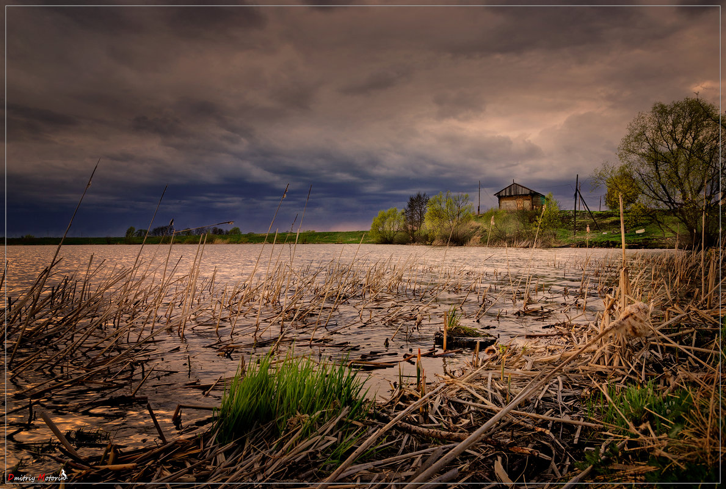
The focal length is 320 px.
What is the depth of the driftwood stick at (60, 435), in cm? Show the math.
Edges: (39, 411), (83, 460)
Physical size ≈ 42.6 cm
Apparent size = √((83 - 39)² + (460 - 411)²) = 66 px
Depth = focal length × physical size / apparent size = 320 × 42.6 / 66 = 206.5 cm
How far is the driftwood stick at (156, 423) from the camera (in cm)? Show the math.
Edges: (146, 403), (165, 443)
Physical size ≈ 34.1 cm
Apparent size = √((165 - 146)² + (443 - 403)²) = 44 px
Depth = focal length × physical size / apparent size = 320 × 34.1 / 44 = 248.0 cm
